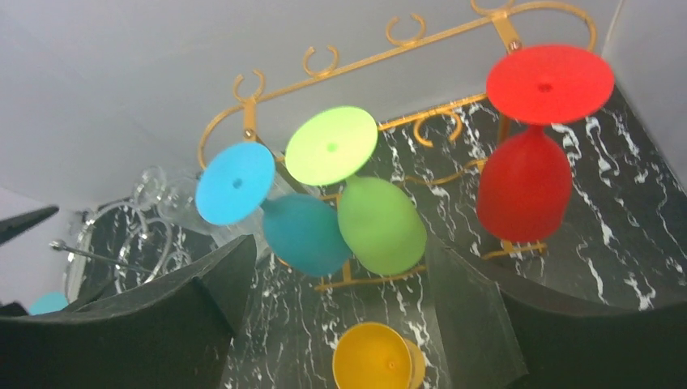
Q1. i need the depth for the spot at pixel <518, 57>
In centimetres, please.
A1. Roughly 25 cm from the viewpoint.

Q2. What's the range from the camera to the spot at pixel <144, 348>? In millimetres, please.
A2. Roughly 74 mm.

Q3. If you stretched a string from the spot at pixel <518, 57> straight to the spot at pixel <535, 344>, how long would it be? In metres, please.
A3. About 0.24 m, straight-line.

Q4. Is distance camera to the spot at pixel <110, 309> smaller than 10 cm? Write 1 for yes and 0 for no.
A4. 1

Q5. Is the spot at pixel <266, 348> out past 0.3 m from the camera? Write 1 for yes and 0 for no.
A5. 1

